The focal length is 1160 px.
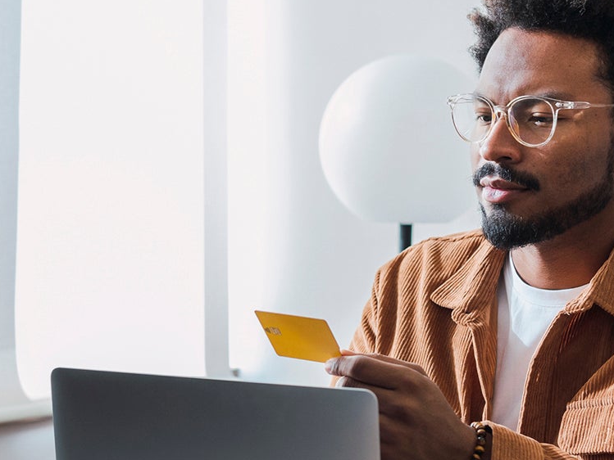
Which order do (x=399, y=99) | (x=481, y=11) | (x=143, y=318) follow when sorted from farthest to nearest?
(x=143, y=318) > (x=399, y=99) > (x=481, y=11)

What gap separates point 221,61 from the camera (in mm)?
3886

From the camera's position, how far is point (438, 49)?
11.9 ft

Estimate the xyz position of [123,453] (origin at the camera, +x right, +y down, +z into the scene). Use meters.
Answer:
(-0.17, 0.20, 1.05)

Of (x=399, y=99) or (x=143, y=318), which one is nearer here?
(x=399, y=99)

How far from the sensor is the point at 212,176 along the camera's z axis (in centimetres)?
382

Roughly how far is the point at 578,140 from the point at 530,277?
0.71 ft

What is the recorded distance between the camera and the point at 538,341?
1.65 metres

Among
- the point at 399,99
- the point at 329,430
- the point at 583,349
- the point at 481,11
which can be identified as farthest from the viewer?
the point at 399,99

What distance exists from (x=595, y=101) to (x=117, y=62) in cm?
196

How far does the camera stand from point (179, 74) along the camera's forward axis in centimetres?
367

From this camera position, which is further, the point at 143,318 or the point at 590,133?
the point at 143,318

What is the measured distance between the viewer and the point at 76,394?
1.07 metres

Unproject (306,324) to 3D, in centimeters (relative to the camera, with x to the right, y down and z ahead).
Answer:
(0, 9, 110)

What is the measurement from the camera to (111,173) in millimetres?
3326

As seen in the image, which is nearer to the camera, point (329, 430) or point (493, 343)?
point (329, 430)

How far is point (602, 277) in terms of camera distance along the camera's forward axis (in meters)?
1.56

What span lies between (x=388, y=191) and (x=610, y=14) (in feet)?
4.07

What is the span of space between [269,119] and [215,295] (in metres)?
0.64

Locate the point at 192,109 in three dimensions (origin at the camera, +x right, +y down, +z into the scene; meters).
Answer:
(-0.37, -0.39, 3.75)

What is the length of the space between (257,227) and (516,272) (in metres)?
2.29

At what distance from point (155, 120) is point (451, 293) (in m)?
1.98

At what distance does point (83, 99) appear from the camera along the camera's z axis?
324 centimetres
